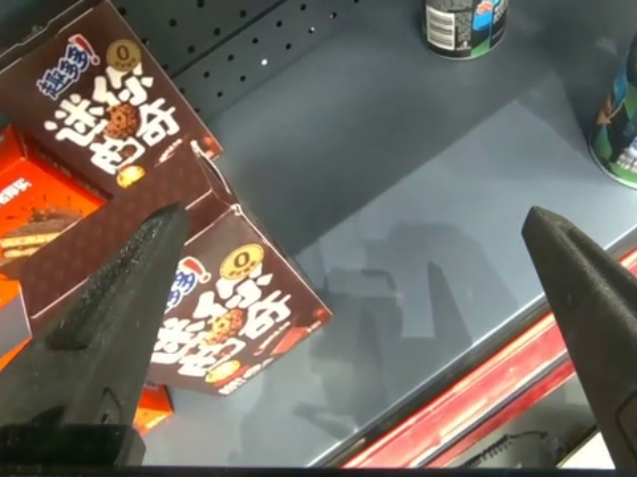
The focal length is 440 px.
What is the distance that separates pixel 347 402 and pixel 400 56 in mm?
283

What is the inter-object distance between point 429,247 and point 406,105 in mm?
126

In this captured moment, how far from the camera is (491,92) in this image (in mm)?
335

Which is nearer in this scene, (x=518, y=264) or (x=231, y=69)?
(x=518, y=264)

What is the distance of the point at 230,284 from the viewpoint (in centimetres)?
19.2

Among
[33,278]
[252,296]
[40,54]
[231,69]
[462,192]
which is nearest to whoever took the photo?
[33,278]

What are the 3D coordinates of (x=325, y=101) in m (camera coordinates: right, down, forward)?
(0.007, -0.117, 0.375)

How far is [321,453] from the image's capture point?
0.256 m

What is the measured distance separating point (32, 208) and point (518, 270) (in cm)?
33.9

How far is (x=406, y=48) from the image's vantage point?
37.7 cm

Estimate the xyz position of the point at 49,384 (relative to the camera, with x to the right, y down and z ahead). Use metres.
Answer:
(-0.042, 0.023, 0.069)

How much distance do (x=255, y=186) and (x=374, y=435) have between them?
0.205 metres

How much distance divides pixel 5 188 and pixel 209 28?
7.40 inches

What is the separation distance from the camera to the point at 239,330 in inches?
8.94

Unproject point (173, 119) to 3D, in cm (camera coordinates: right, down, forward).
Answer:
(-10.8, -8.9, 33.0)

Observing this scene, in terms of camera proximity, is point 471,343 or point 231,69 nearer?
point 471,343

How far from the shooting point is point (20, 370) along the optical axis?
0.234 feet

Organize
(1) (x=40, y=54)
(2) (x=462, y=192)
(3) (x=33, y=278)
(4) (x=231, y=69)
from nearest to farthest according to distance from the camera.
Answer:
(3) (x=33, y=278) → (1) (x=40, y=54) → (2) (x=462, y=192) → (4) (x=231, y=69)

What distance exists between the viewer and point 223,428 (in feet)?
0.911

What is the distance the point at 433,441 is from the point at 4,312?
35.9 centimetres

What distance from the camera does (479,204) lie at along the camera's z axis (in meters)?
0.298

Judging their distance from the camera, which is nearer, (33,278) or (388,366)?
(33,278)

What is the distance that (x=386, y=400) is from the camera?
0.851 ft
